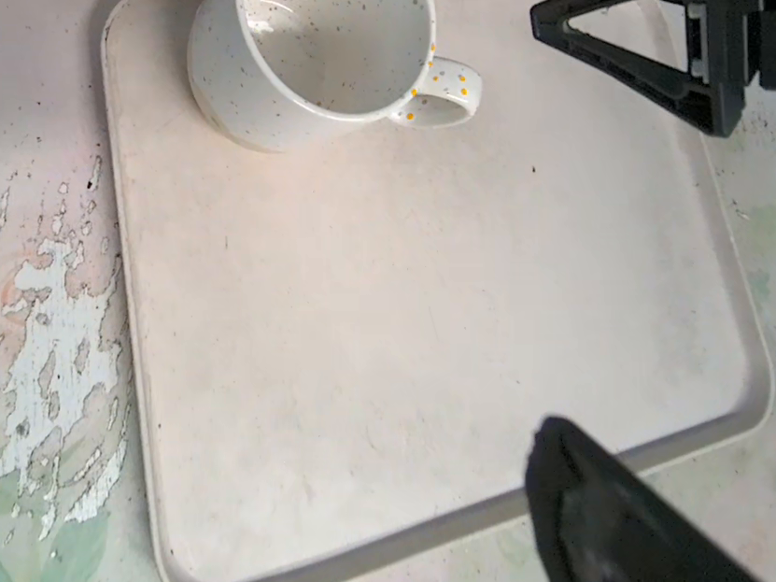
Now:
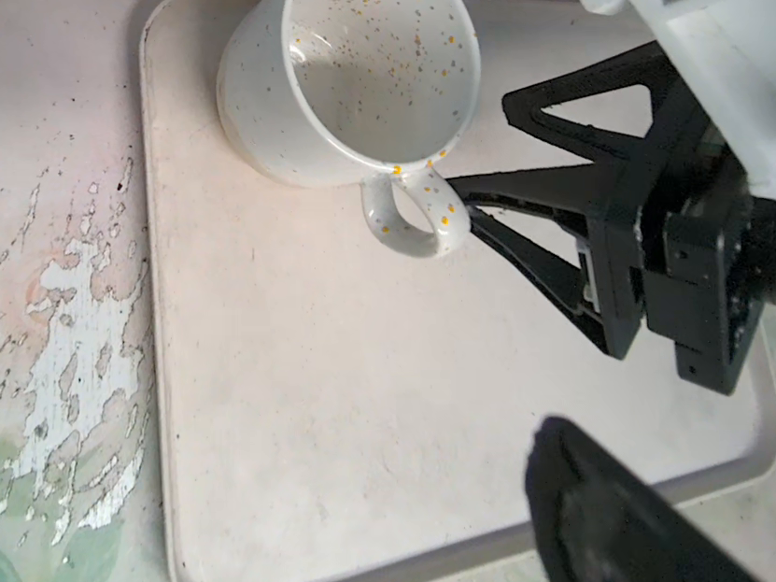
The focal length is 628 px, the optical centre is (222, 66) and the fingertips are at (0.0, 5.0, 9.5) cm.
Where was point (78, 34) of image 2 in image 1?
[40, 38]
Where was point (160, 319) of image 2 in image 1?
[135, 312]
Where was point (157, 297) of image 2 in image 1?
[131, 290]
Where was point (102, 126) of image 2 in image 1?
[68, 127]
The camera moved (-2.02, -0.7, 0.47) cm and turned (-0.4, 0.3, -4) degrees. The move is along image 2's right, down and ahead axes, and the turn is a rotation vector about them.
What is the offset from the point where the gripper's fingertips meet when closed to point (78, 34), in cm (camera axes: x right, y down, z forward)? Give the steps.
Same point in image 1: (40, 38)
Lens distortion: small
With the camera's turn undone = (40, 38) rotated by (0.4, -0.3, 4) degrees = (39, 21)
Parallax in x = 39 − 78 = -39 px
Pixels from centre = 39 − 222 = -183 px
Depth = (focal length × move right − pixels from centre × move ahead) ÷ parallax = (628 × (-2.02) − (-183) × 0.47) ÷ (-39) = (-1268.56 − (-86.01)) ÷ (-39) = -1182.55 ÷ (-39) = 30.3 cm
Right of the camera = (x − centre x) × depth ÷ focal length = (78 − 222) × 30.3 ÷ 628 = -6.9 cm
Down from the camera = (y − centre y) × depth ÷ focal length = (34 − 66) × 30.3 ÷ 628 = -1.5 cm
Offset = (right, down, depth) − fingertips = (-6.9, -1.5, 30.3) − (0.0, 5.0, 9.5) = (-6.9, -6.5, 20.8) cm
Is that point where the fingertips would close? no
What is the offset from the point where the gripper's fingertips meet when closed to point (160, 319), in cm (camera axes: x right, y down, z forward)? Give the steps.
Same point in image 1: (135, 312)
Lens distortion: small
With the camera's turn undone = (135, 312) rotated by (0.4, -0.3, 4) degrees = (115, 300)
Parallax in x = 115 − 160 = -45 px
Pixels from centre = 115 − 222 = -107 px
Depth = (focal length × move right − pixels from centre × move ahead) ÷ parallax = (628 × (-2.02) − (-107) × 0.47) ÷ (-45) = (-1268.56 − (-50.29)) ÷ (-45) = -1218.27 ÷ (-45) = 27.1 cm
Right of the camera ≈ -2.7 cm
Down from the camera ≈ 10.1 cm
Offset = (right, down, depth) − fingertips = (-2.7, 10.1, 27.1) − (0.0, 5.0, 9.5) = (-2.7, 5.1, 17.6) cm
Is that point where the fingertips would close? no
